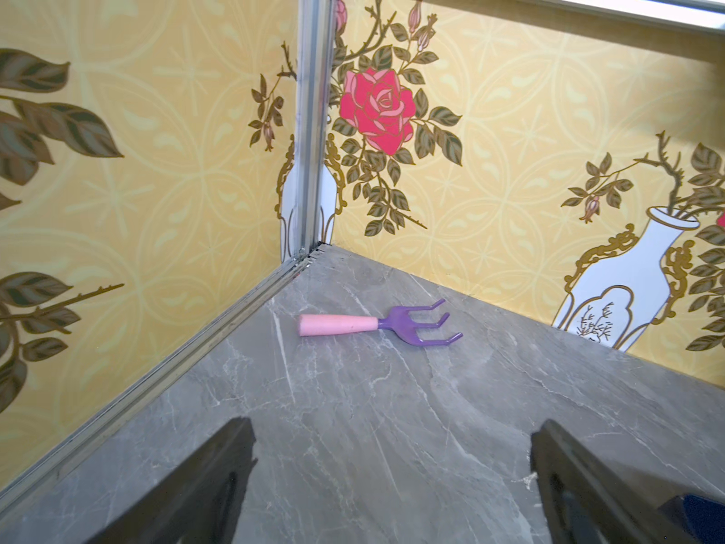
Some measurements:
Q1. Can you tell how far pixel x=417, y=477 is from the camera?
[A] 0.150 meters
[B] 0.274 meters
[C] 0.500 meters
[D] 0.912 meters
A1. [B]

Q2. Can you tell how far pixel x=286, y=512 is from the camera?
[A] 0.245 meters
[B] 0.128 meters
A2. [A]

Q3. Can you tell how far pixel x=703, y=265 is from the camera?
[A] 1.108 meters
[B] 0.234 meters
[C] 0.393 meters
[D] 0.660 meters
A3. [C]

Q4. Can you tell how far pixel x=708, y=429 is from the camera?
[A] 0.081 meters
[B] 0.169 meters
[C] 0.739 meters
[D] 0.354 meters
A4. [D]

Q5. Can you tell how far pixel x=378, y=443 is from the camera?
[A] 3.067 meters
[B] 0.295 meters
[C] 0.644 meters
[D] 1.406 meters
A5. [B]

Q6. Can you tell how far pixel x=55, y=44 is from the camera?
[A] 0.919 meters
[B] 0.104 meters
[C] 0.215 meters
[D] 0.445 meters
A6. [C]

